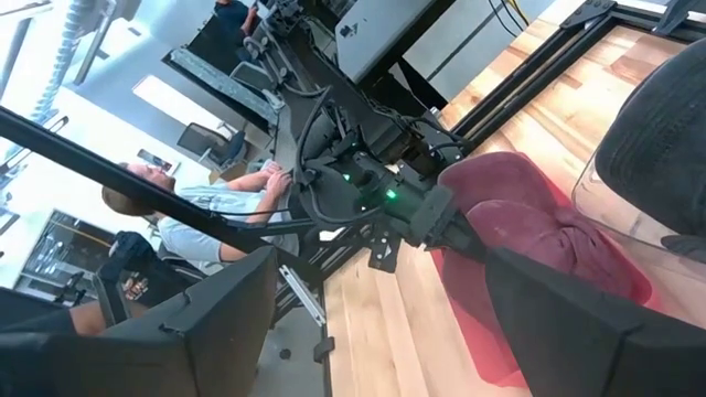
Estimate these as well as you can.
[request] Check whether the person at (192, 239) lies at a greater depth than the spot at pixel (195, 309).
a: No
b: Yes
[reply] b: Yes
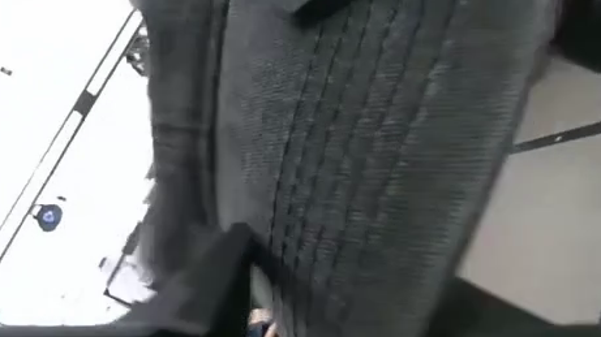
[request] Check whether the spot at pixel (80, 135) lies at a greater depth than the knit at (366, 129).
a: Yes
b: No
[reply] a: Yes
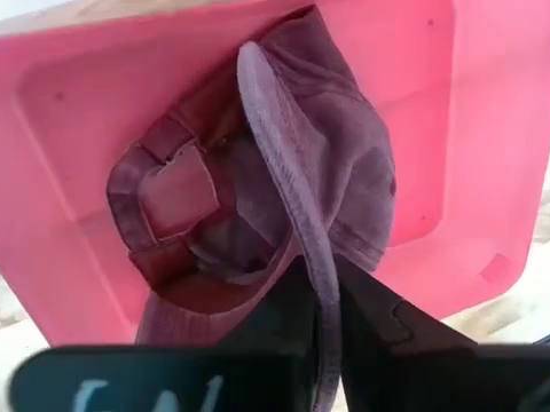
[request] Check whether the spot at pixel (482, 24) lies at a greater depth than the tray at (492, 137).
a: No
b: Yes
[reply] a: No
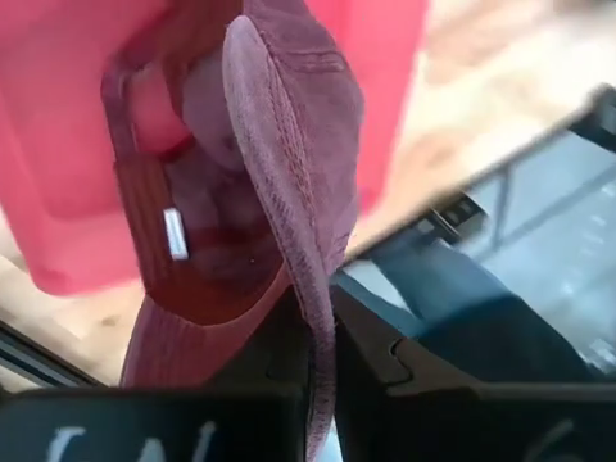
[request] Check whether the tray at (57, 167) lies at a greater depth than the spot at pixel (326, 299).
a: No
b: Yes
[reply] b: Yes
